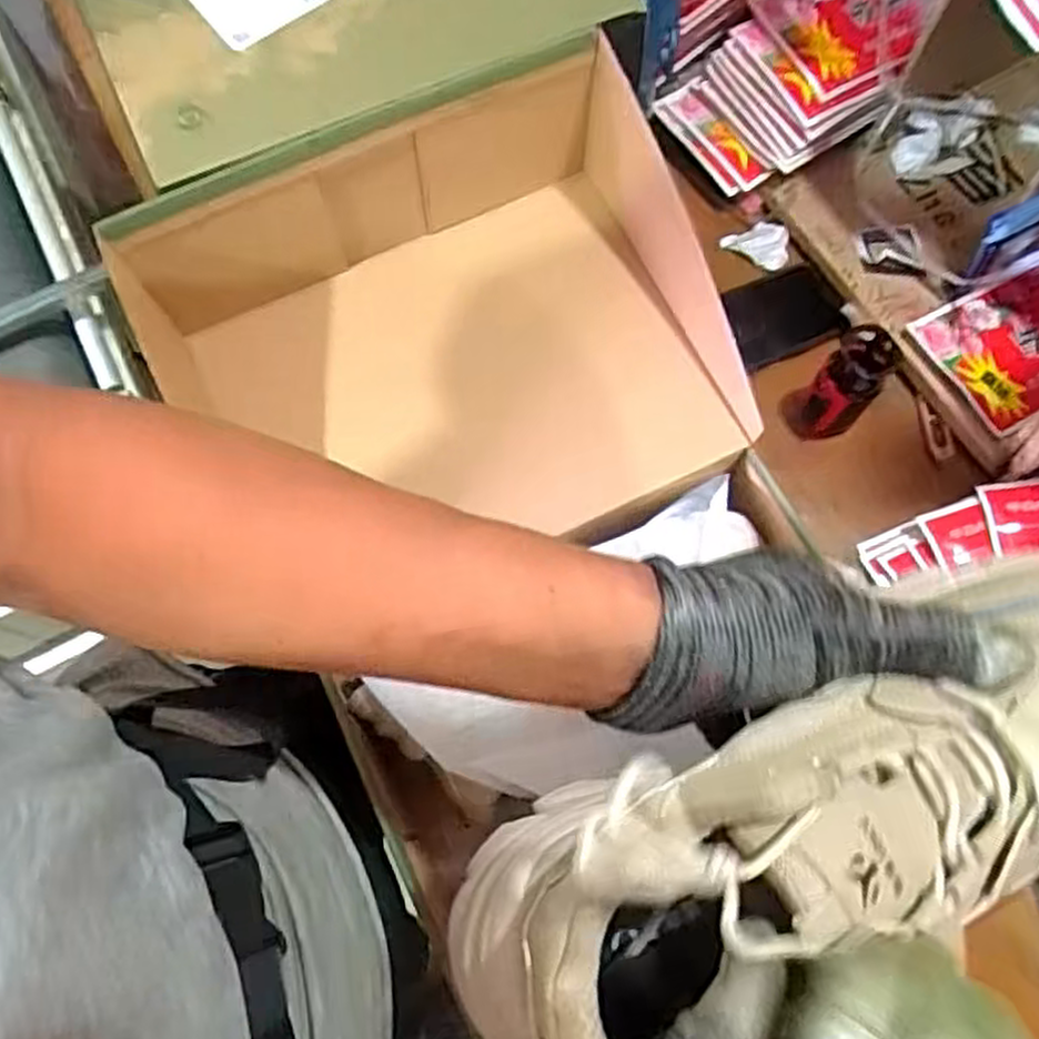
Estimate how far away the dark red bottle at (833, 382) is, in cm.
70.1
